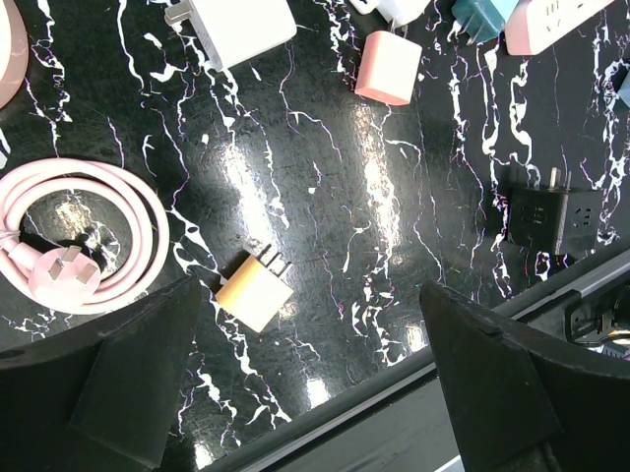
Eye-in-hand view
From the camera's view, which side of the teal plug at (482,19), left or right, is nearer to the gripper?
left
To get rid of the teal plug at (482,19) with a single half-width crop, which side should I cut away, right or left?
right
